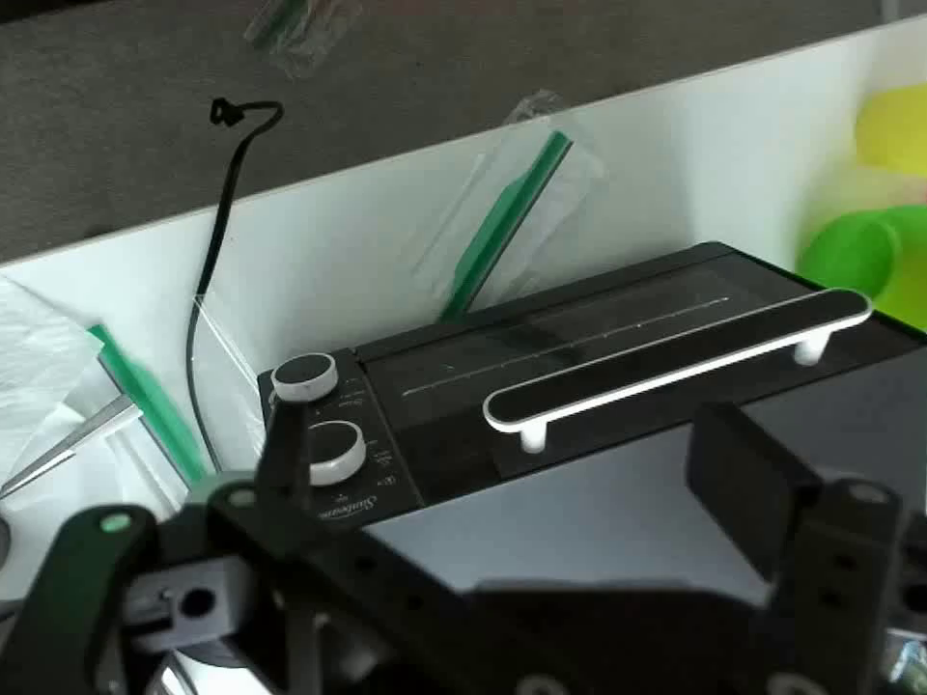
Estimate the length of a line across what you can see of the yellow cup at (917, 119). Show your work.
Real size ≈ 6.3 cm
Edge pixels: (917, 85), (917, 175)
Size in the image = 175 − 85 = 90 px
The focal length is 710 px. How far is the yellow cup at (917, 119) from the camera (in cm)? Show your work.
Distance from the camera = focal length × real size / size in the image = 710 × 6.3 / 90 = 49.7 cm
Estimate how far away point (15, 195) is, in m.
1.275
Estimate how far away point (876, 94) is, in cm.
53.5
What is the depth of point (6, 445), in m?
0.499
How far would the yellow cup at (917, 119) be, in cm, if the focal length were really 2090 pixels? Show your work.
Distance from the camera = focal length × real size / size in the image = 2090 × 6.3 / 90 = 146.3 cm
